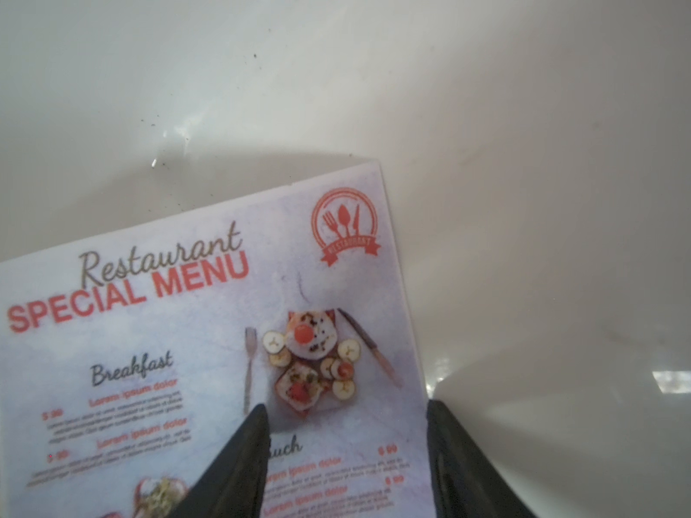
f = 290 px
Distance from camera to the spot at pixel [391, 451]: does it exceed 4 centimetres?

yes

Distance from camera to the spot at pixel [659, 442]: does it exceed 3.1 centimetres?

yes

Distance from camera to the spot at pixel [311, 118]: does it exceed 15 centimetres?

no

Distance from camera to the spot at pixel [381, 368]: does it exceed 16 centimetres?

no

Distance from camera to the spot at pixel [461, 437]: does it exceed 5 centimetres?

yes

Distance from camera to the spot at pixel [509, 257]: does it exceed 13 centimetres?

no

